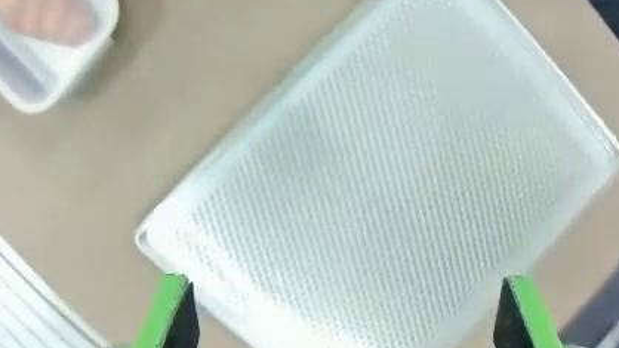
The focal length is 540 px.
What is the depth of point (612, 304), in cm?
151.1
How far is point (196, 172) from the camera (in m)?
0.473
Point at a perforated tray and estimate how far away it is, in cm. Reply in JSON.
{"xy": [351, 230], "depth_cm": 49.9}
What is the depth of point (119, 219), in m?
0.475
